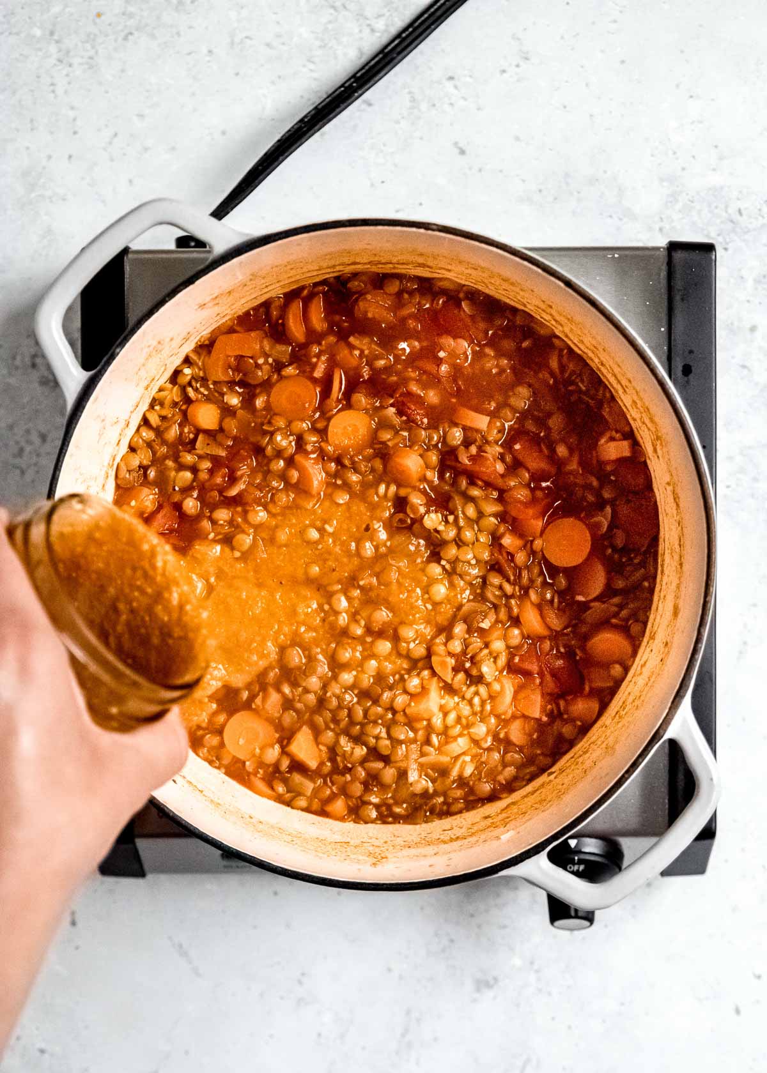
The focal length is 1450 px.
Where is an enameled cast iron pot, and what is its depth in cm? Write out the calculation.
Position in the image: (675, 576)
Endpoints: (171, 200), (643, 877)
Size in the image = √((643 − 171)² + (877 − 200)²) = 825 px
Real size ≈ 34.9 cm
Depth = focal length × real size / size in the image = 1450 × 34.9 / 825 = 61.3 cm
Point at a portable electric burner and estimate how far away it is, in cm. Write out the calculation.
Position in the image: (688, 361)
Endpoints: (537, 253), (553, 924)
Size in the image = √((553 − 537)² + (924 − 253)²) = 671 px
Real size ≈ 29.2 cm
Depth = focal length × real size / size in the image = 1450 × 29.2 / 671 = 63.1 cm
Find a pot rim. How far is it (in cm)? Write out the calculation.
Position in the image: (693, 453)
Endpoints: (323, 222), (569, 828)
Size in the image = √((569 − 323)² + (828 − 222)²) = 654 px
Real size ≈ 26.2 cm
Depth = focal length × real size / size in the image = 1450 × 26.2 / 654 = 58.1 cm
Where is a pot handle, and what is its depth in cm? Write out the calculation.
Position in the image: (99, 260)
Endpoints: (41, 345), (192, 206)
Size in the image = √((192 − 41)² + (345 − 206)²) = 205 px
Real size ≈ 8.2 cm
Depth = focal length × real size / size in the image = 1450 × 8.2 / 205 = 58.0 cm
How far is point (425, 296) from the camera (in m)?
0.644
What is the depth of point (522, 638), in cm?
65.2
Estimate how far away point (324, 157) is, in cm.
68.7
